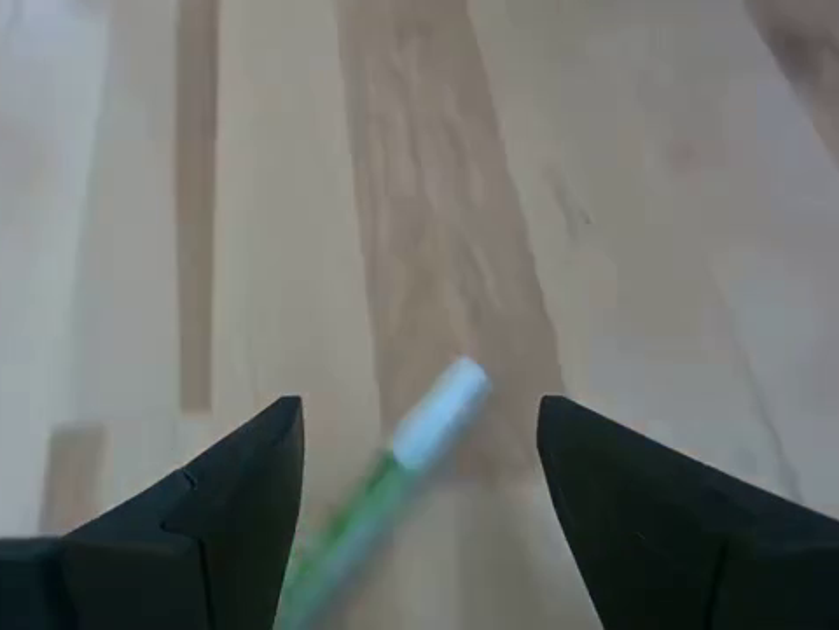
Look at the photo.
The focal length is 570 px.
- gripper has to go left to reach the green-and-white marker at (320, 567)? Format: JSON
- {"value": true}
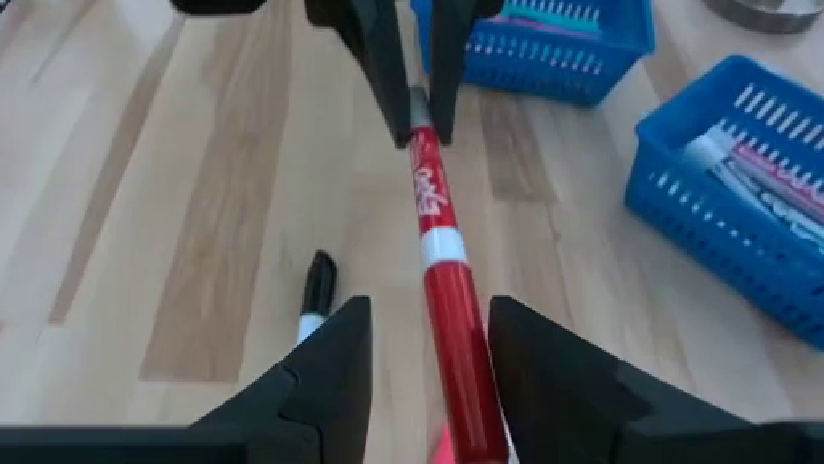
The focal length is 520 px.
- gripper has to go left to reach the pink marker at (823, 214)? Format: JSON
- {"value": false}
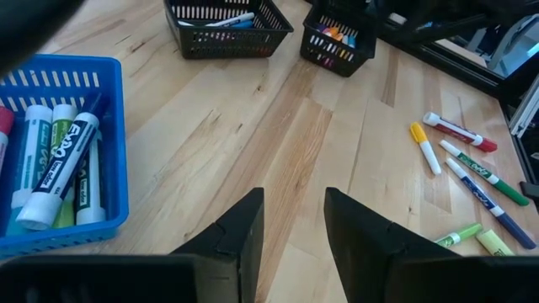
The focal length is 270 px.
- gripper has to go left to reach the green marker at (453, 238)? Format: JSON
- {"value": false}
